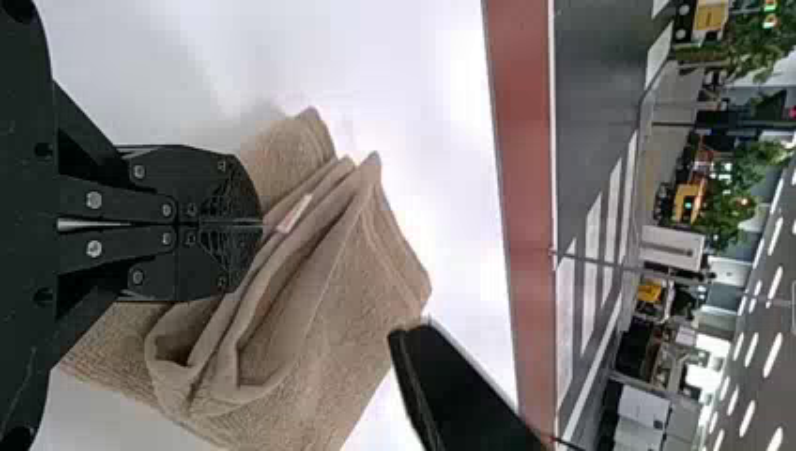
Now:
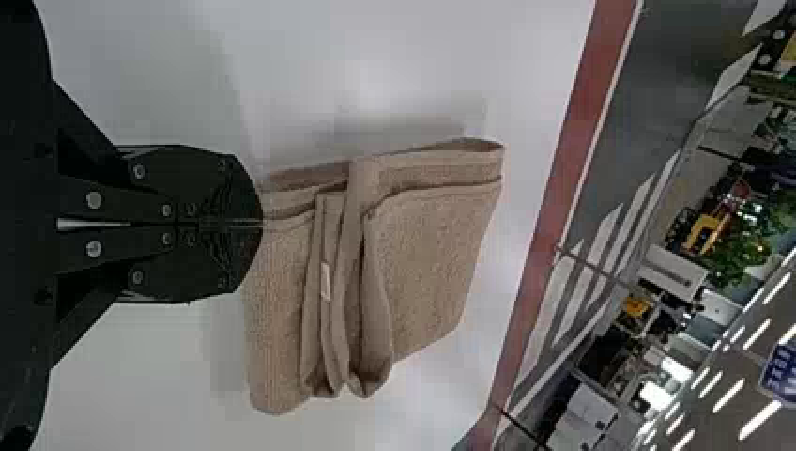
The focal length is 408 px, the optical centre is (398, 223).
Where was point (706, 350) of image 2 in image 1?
[734, 316]
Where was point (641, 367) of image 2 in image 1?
[677, 351]
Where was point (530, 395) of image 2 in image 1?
[576, 413]
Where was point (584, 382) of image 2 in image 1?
[626, 383]
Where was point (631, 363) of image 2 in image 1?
[666, 350]
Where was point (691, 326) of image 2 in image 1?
[710, 296]
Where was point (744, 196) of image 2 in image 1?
[710, 159]
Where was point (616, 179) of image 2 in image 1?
[586, 172]
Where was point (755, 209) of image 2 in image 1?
[726, 167]
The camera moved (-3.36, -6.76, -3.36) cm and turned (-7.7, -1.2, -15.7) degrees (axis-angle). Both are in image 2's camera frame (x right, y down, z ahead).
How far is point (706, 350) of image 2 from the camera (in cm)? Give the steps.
Same point in image 1: (734, 316)
Lens distortion: small
With the camera's turn undone = (734, 316) rotated by (7.7, 1.2, 15.7) degrees = (706, 348)
Shift in y = 348 - 350 = -2 px, too small to triangulate
Depth by eye ≈ 778.5 cm
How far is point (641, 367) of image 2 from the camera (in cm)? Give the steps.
Same point in image 1: (677, 351)
Lens distortion: small
With the camera's turn undone = (677, 351) rotated by (7.7, 1.2, 15.7) degrees = (640, 363)
Shift in y = 363 - 367 = -4 px, too small to triangulate
Depth by eye ≈ 795.7 cm
